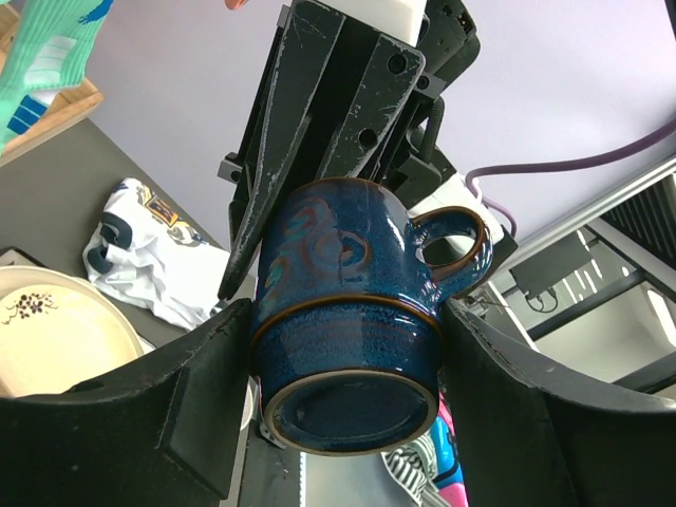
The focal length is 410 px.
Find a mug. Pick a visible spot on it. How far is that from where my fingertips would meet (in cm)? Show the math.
Where the fingertips would meet: pixel (346, 307), depth ~ 14.9 cm
Mug: pixel (345, 351), depth ~ 10.4 cm
Forward = object depth - fingertip depth = 10.4 - 14.9 = -4.5 cm
Right of the fingertips ~ 0.0 cm
Down from the fingertips ~ 0.5 cm
Total distance = sqrt(forward**2 + right**2 + down**2) = sqrt((-4.5)**2 + 0.0**2 + 0.5**2) = 4.5 cm
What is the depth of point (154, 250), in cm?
56.5
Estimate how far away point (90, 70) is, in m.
0.721
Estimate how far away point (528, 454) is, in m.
0.069
